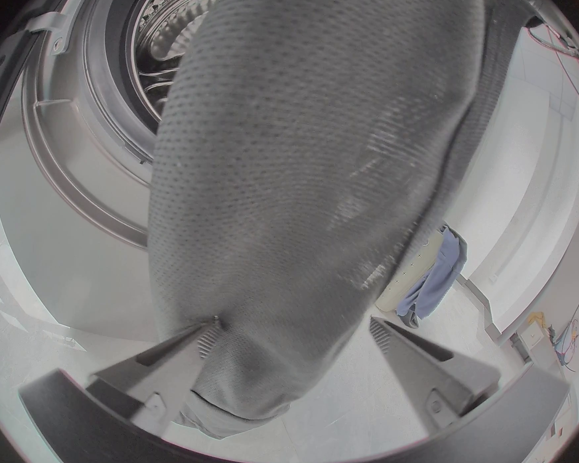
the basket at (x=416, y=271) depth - 461 mm
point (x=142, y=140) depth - 89 mm
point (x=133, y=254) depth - 128 mm
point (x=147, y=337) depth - 210 mm
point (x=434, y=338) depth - 527 mm
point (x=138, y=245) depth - 125 mm
